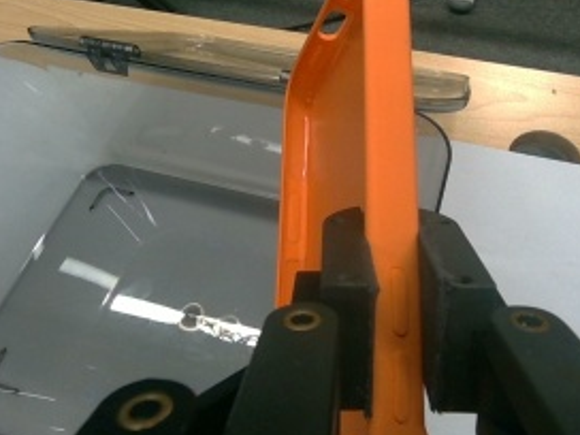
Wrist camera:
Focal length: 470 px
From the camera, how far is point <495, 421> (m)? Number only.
0.067
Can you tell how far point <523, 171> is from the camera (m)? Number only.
0.275
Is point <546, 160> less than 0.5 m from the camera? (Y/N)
Y.
